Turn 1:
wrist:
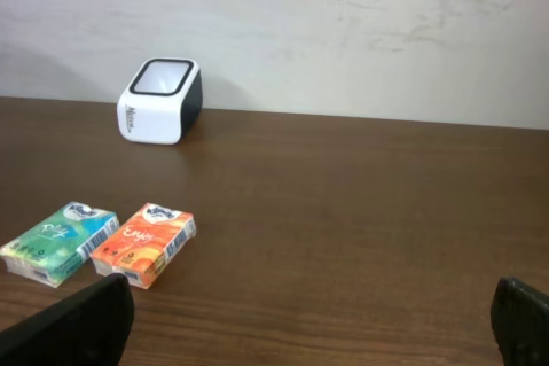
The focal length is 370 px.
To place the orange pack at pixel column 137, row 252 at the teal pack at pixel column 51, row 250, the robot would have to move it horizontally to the left in the image.
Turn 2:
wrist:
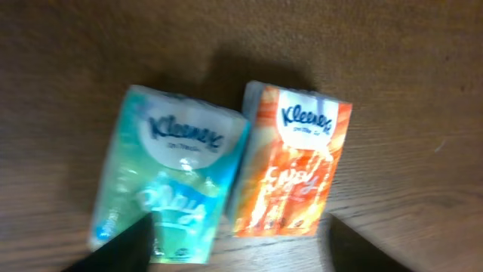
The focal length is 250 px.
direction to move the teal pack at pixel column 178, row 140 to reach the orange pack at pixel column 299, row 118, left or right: right
